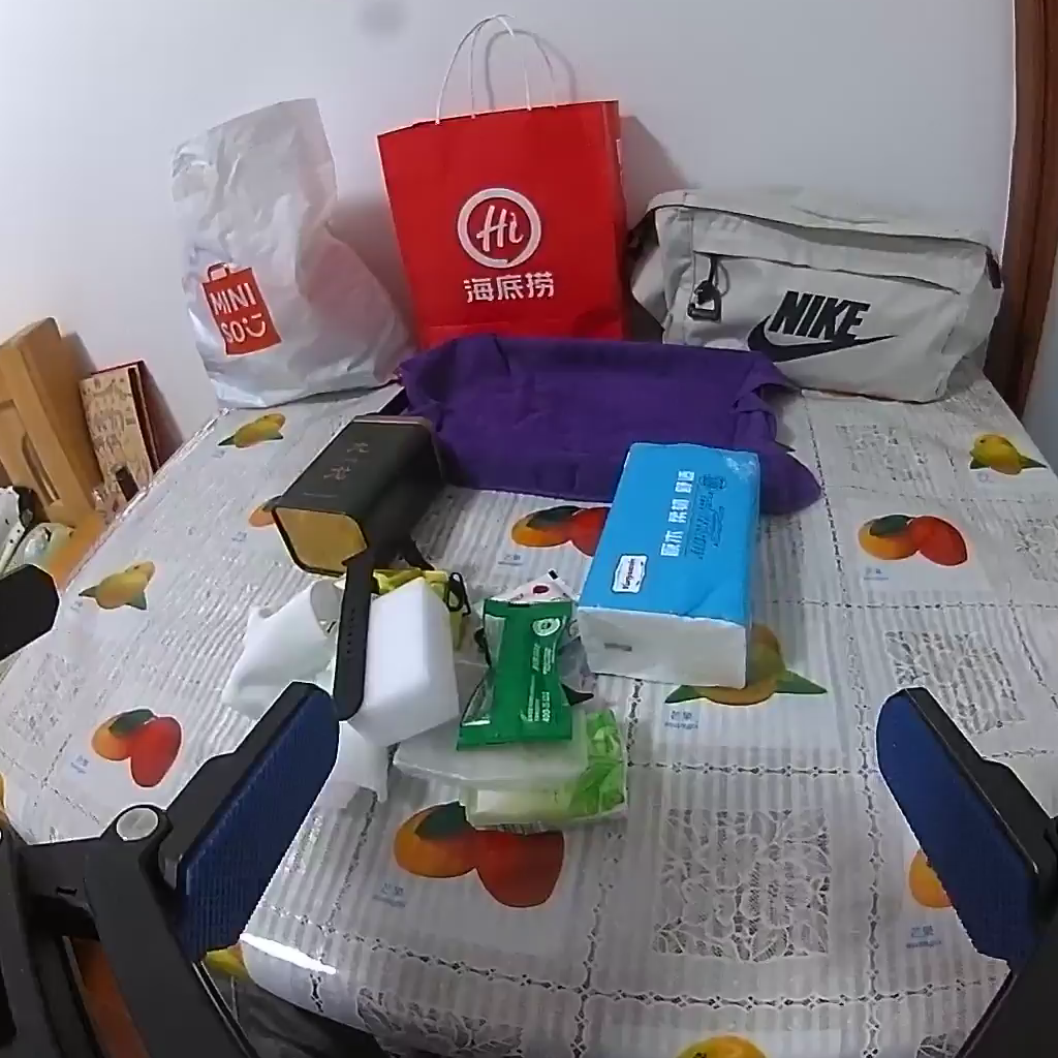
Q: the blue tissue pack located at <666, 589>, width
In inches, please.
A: 3.4 in.
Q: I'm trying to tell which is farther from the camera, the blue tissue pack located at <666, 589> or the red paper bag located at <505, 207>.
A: The red paper bag.
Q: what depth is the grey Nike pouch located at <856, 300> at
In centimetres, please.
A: 54.2 cm.
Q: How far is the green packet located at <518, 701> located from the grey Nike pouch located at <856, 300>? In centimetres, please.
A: 46.7 cm.
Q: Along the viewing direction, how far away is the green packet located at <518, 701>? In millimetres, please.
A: 300 mm.
